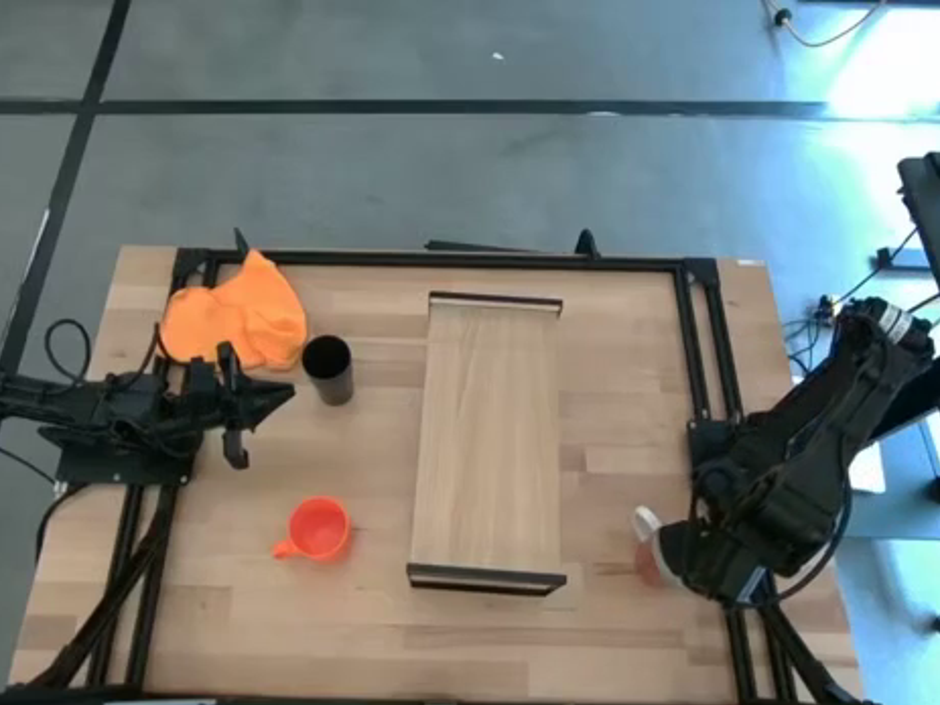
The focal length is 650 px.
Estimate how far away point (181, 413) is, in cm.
85.7
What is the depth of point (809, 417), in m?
0.83
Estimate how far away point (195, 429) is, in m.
0.87
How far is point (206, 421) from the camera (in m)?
0.86
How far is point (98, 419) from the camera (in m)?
0.85
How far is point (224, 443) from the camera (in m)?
0.82
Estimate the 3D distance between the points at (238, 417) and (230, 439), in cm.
4.0
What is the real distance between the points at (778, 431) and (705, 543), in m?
0.20
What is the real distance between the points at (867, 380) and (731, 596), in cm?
25.6
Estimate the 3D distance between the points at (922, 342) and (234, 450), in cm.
79.8
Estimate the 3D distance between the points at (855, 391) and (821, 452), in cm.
7.2
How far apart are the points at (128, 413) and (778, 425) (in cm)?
83.6
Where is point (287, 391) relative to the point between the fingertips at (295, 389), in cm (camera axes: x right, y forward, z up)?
-0.9, -0.9, -0.2
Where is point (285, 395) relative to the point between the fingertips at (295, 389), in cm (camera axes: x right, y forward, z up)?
-1.1, -1.2, -0.8
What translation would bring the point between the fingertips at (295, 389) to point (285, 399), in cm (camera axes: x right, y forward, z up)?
-1.3, -0.7, -1.4
